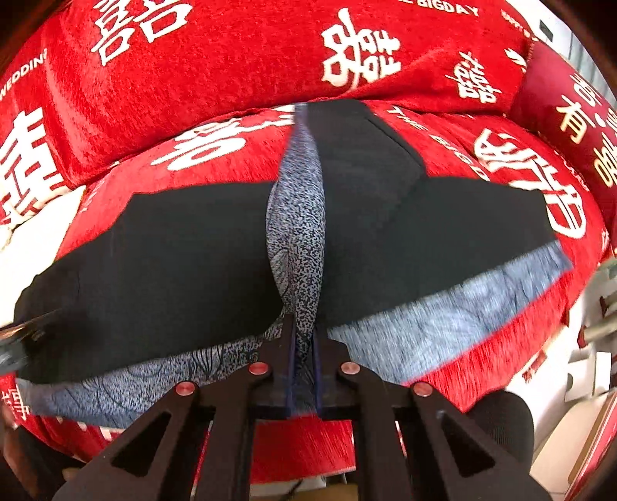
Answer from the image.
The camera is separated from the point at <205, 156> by 28.9cm.
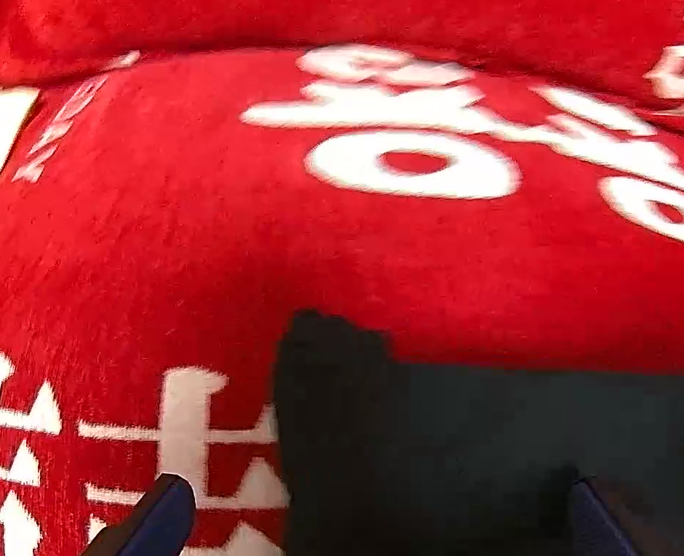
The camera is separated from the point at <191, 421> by 16.8cm.
